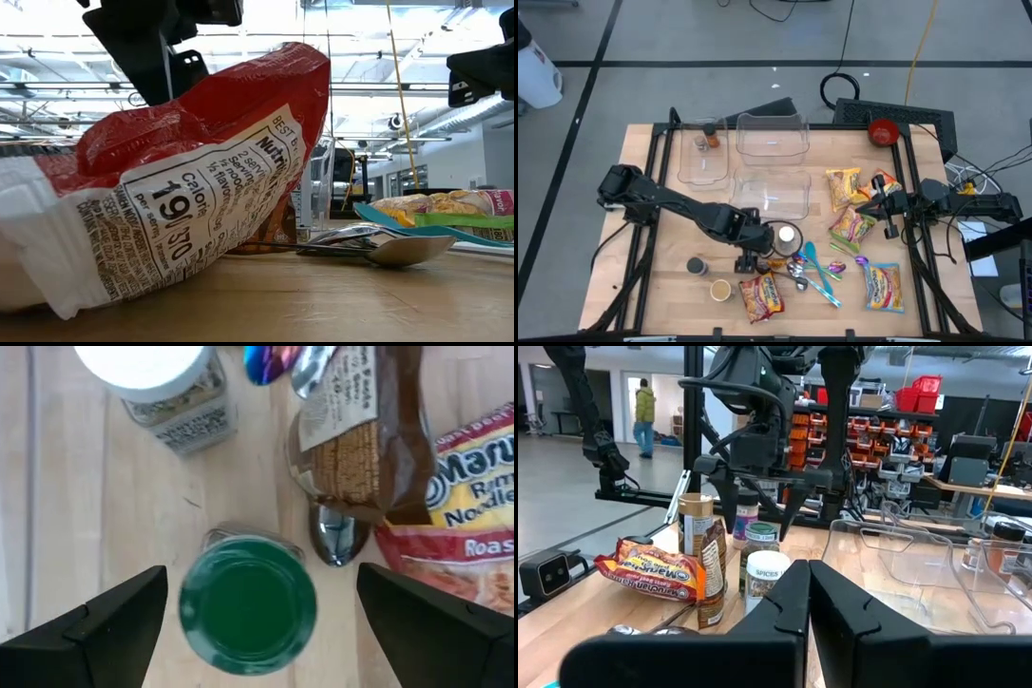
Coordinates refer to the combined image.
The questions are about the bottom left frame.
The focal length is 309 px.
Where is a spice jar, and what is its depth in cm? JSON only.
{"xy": [247, 602], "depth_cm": 9.3}
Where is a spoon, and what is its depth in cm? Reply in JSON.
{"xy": [339, 531], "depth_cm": 17.8}
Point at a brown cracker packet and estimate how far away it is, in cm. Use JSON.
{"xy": [365, 432], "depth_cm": 10.1}
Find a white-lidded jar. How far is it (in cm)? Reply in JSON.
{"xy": [163, 389], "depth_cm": 9.8}
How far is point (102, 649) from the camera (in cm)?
6.5
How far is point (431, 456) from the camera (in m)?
0.079
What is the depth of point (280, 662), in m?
0.094
